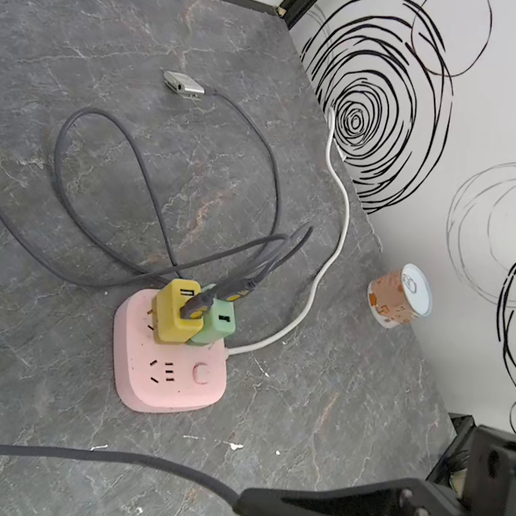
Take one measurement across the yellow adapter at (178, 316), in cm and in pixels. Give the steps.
True size ≈ 4.9 cm
Edges: (177, 278), (179, 343)
Size in pixels = √((179 - 177)² + (343 - 278)²) = 65 px
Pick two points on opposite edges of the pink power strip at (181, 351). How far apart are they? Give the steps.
True size ≈ 10.0 cm
Edges: (114, 351), (225, 351)
Size in pixels = 225 - 114 = 111 px
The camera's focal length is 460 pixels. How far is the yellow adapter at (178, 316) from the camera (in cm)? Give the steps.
Distance = focal length × true size / size in pixels = 460 × 4.9 / 65 = 34.7 cm
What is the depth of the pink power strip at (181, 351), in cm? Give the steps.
Distance = focal length × true size / size in pixels = 460 × 10.0 / 111 = 41.4 cm
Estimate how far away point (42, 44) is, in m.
0.433
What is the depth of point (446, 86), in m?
0.687
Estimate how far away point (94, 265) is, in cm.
40.2
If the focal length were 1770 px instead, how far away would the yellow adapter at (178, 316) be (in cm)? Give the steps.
Distance = focal length × true size / size in pixels = 1770 × 4.9 / 65 = 133.4 cm
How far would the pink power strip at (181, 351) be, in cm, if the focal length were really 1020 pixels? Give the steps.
Distance = focal length × true size / size in pixels = 1020 × 10.0 / 111 = 91.9 cm
